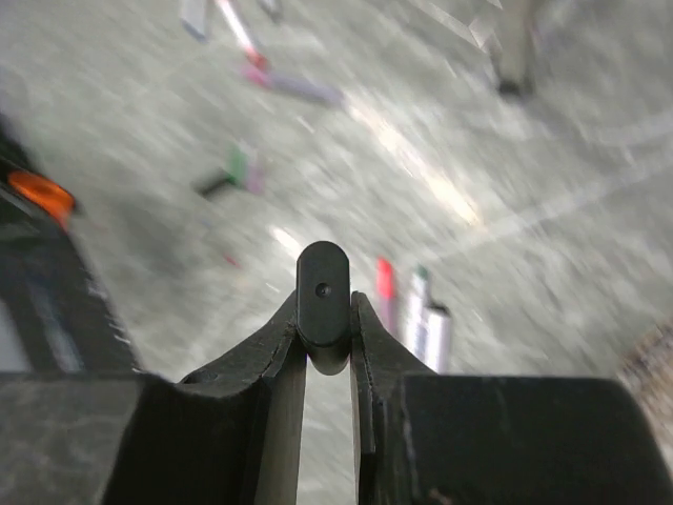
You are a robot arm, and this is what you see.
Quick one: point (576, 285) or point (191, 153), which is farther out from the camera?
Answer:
Point (191, 153).
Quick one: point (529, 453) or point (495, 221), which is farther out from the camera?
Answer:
Point (495, 221).
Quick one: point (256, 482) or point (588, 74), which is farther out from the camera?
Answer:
Point (588, 74).
